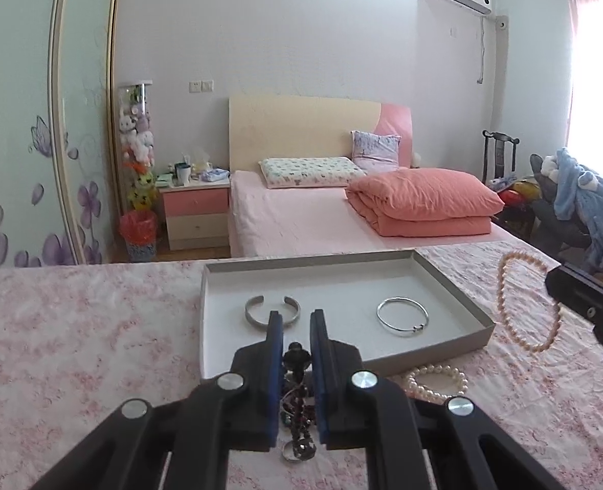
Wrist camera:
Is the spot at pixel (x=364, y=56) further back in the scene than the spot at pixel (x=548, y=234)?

yes

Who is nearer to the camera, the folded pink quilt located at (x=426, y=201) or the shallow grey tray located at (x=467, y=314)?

Checking the folded pink quilt located at (x=426, y=201) against the shallow grey tray located at (x=467, y=314), the one with less depth is the shallow grey tray.

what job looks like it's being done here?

it looks like jewelry is being picked up and sorted into or out of a tray.

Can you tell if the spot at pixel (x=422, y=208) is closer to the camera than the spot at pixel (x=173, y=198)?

yes

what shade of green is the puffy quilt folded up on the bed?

pink

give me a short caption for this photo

black grippers work around a shallow tray of bracelets in a bedroom.

